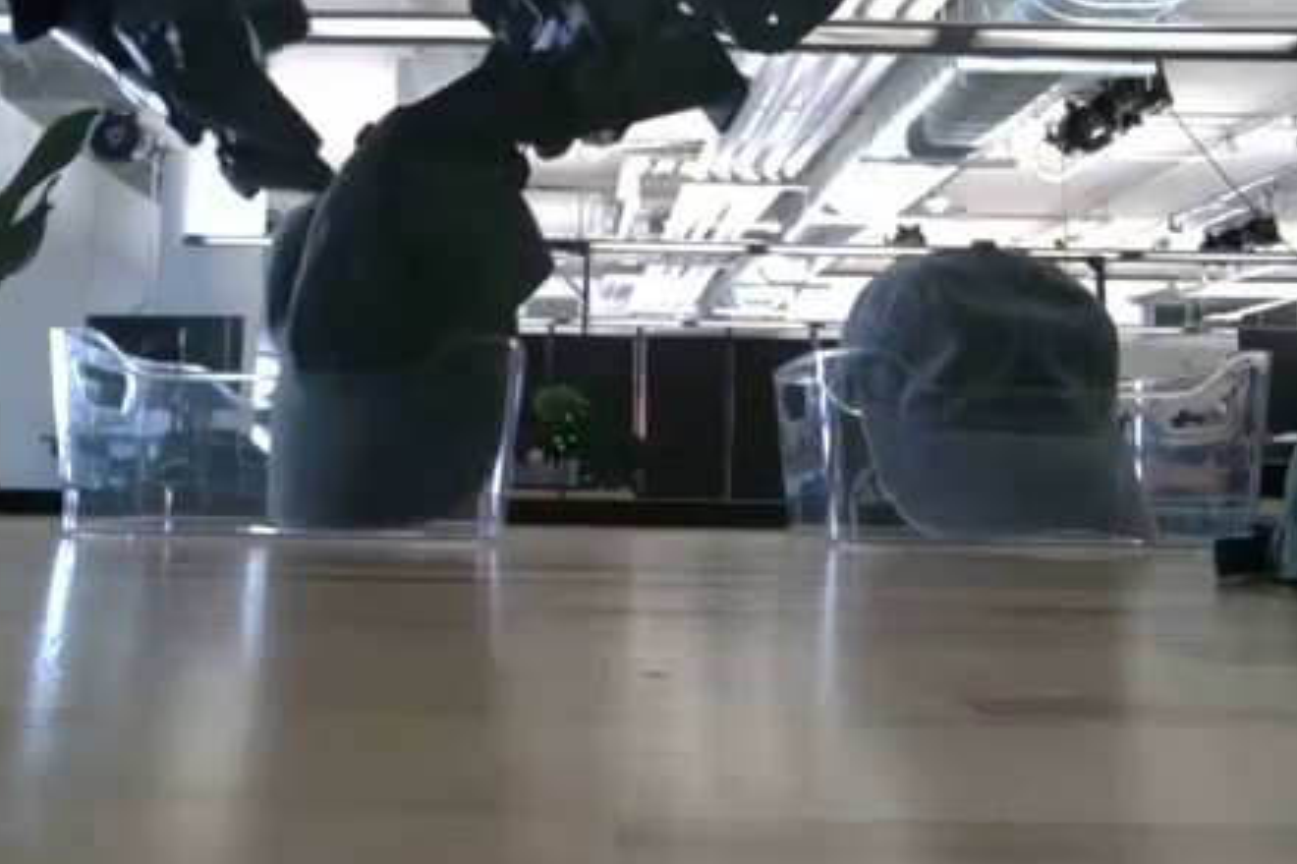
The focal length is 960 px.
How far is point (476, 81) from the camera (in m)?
0.52
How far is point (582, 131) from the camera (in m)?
0.55
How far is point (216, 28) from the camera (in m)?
0.51
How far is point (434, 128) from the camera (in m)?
0.51
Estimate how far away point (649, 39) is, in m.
0.56
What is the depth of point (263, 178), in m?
0.59
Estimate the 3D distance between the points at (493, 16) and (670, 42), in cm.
10.5
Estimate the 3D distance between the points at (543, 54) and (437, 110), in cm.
6.4
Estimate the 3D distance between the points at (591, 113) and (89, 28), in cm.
29.7
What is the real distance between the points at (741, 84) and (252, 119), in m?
0.28
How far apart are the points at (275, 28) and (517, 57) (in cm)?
17.5
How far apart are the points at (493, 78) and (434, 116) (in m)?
0.04
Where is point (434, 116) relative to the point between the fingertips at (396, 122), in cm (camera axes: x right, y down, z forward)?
2.1, -0.3, -0.2
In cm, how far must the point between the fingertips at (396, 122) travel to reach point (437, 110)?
2.3
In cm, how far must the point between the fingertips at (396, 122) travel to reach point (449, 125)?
2.8
